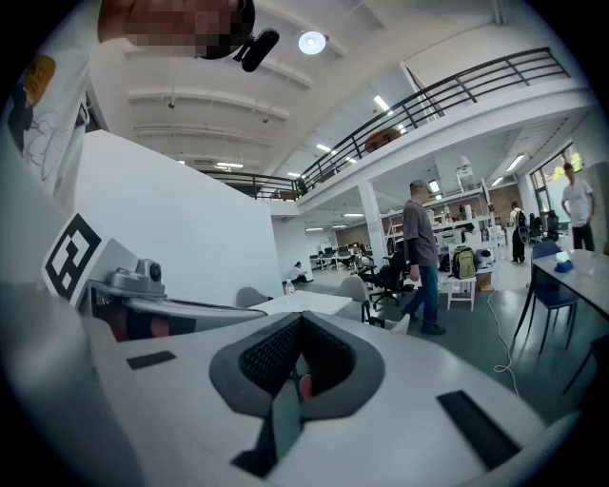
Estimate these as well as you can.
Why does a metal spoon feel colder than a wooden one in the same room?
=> Metal conducts heat away from your hand faster than wood does.
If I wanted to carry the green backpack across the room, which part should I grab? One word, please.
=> Strap
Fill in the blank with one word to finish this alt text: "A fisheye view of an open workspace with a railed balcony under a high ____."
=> Ceiling
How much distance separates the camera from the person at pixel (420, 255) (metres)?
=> 1.21 m
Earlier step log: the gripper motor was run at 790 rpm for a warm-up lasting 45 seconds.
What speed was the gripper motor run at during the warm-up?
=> The gripper motor was run at 790 rpm.
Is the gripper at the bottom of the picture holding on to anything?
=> Nothing that can be clearly seen
